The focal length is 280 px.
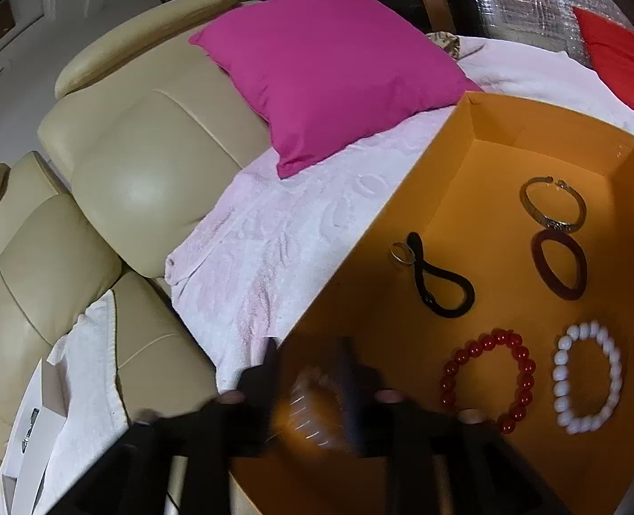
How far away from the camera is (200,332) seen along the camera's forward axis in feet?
0.946

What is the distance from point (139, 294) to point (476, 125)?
53.6cm

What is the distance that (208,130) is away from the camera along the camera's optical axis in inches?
14.61

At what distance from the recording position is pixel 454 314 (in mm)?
155

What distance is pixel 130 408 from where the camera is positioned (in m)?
0.196

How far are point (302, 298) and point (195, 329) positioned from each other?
0.161 m

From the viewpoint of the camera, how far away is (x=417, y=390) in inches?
5.42

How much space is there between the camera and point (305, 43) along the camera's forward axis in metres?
0.301

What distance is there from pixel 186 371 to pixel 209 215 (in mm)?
218

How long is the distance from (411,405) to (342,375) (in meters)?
0.029

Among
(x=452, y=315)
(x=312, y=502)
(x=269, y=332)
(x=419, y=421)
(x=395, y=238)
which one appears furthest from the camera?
(x=269, y=332)

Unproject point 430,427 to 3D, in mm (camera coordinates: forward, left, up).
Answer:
(64, -34, -49)

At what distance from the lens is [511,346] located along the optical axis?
12.6cm

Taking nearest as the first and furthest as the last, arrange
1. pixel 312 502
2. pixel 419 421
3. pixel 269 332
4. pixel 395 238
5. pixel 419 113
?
1. pixel 419 421
2. pixel 312 502
3. pixel 395 238
4. pixel 269 332
5. pixel 419 113

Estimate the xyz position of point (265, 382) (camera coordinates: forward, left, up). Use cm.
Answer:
(8.9, 1.8, -4.4)

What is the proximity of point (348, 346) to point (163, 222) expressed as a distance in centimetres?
35.8

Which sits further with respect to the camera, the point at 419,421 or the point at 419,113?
the point at 419,113

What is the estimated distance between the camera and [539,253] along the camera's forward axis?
0.148 meters

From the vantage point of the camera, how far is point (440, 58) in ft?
1.103

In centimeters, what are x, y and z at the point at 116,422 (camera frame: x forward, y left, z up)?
(18.1, 19.8, -16.0)

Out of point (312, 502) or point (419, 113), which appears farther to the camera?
point (419, 113)

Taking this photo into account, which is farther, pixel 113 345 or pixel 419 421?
pixel 113 345

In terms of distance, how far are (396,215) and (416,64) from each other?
1.055ft
